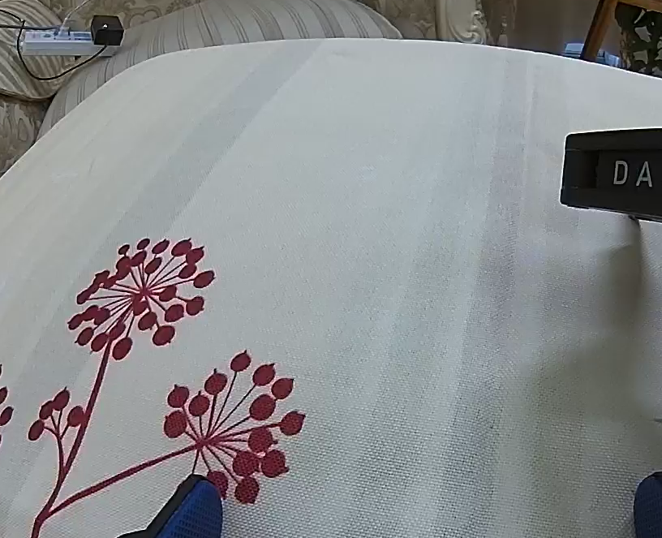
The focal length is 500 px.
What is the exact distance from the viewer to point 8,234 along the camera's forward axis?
0.215 m

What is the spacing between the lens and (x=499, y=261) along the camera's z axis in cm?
14.9

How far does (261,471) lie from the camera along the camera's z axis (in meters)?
0.113

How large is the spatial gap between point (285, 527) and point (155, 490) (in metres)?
0.037

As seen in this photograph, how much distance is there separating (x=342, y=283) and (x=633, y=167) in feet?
0.292

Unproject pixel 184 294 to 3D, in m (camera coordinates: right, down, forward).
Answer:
(-0.048, 0.007, 0.160)

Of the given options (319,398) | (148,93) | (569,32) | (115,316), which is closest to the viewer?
(319,398)

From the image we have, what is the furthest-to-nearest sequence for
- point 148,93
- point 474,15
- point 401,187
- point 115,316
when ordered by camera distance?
point 474,15 > point 148,93 > point 401,187 > point 115,316

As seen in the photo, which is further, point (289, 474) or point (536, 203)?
point (536, 203)

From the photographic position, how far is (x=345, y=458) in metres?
0.113

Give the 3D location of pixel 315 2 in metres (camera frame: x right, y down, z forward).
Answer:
(-0.045, -0.455, 0.773)

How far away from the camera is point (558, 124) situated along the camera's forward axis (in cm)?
20.4

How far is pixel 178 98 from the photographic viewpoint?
0.276 metres

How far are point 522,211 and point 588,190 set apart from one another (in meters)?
0.057

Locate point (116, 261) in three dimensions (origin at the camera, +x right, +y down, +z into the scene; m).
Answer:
(-0.082, -0.005, 0.180)

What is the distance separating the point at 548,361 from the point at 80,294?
0.160 meters

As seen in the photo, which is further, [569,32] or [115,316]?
[569,32]

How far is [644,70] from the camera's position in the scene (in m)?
0.994

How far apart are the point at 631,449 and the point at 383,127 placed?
16.3 centimetres

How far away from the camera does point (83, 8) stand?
3.451ft

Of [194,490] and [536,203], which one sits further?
[536,203]

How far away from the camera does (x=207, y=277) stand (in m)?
0.163

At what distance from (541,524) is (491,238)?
93 millimetres
